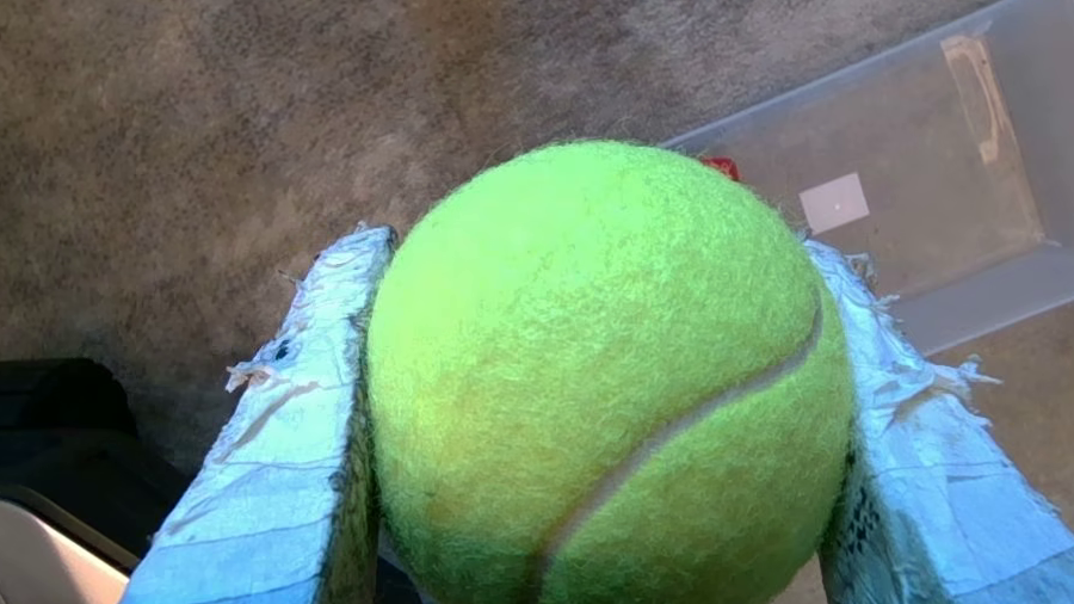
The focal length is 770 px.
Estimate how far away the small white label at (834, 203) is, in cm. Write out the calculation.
Physical size ≈ 4.0 cm
Endpoints: (805, 214), (862, 193)
Size in pixels = √((862 - 805)² + (214 - 193)²) = 61 px
Depth = focal length × physical size / size in pixels = 770 × 4.0 / 61 = 50.5 cm
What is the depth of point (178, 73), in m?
0.52
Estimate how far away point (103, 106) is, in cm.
52.2
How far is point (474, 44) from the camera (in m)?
0.51
